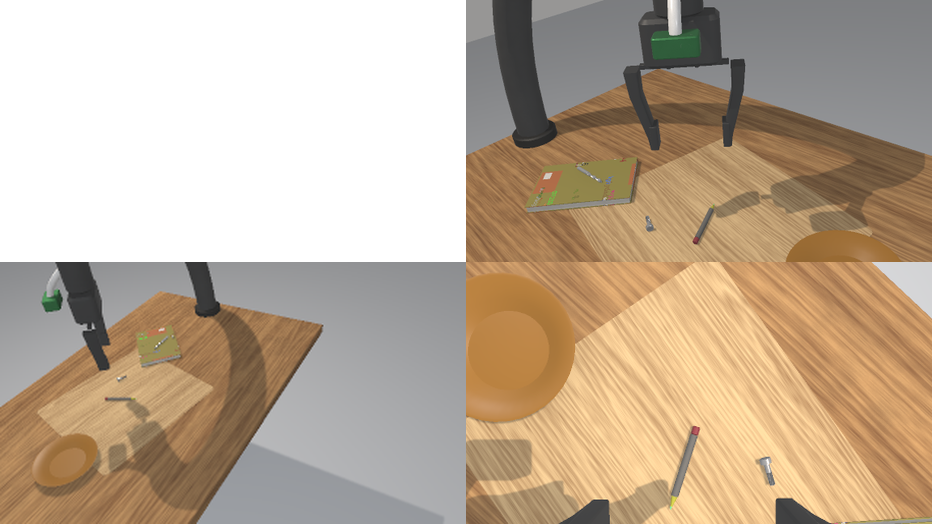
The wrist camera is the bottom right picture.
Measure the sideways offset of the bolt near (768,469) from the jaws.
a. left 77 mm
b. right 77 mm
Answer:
b. right 77 mm
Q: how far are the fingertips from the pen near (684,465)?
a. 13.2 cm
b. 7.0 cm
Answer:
a. 13.2 cm
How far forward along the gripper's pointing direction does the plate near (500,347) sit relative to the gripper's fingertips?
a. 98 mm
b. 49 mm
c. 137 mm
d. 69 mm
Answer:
c. 137 mm
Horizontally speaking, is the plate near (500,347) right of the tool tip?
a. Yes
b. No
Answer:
b. No
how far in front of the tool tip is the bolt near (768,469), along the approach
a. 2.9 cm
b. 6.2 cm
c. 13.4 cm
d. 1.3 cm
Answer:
c. 13.4 cm
